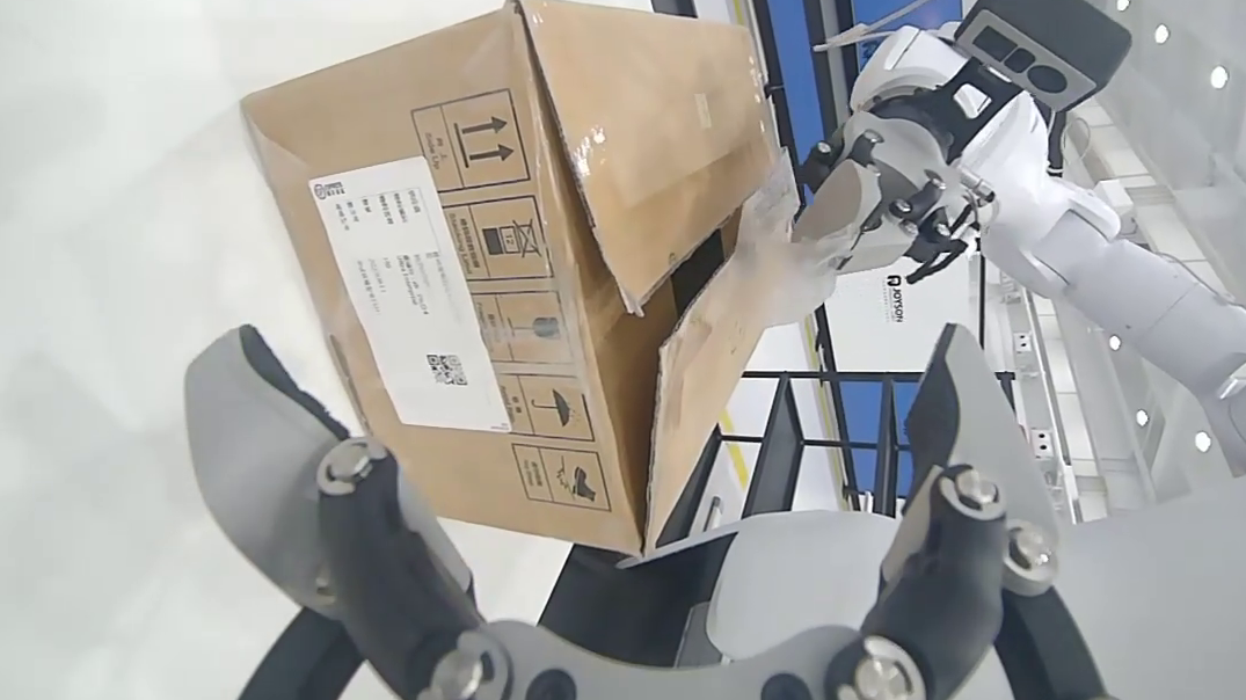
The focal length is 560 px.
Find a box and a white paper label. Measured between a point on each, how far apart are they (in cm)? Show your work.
Box: at (494, 194), depth ≈ 21.2 cm
White paper label: at (380, 214), depth ≈ 23.8 cm
Gap across the image ≈ 5.8 cm
Depth gap = 23.8 - 21.2 = 2.6 cm
Distance = √(gap across the image² + depth gap²) = √(5.8² + 2.6²) = 6.4 cm
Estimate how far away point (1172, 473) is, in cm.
352.1
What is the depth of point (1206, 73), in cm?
402.7
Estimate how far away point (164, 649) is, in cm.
21.3
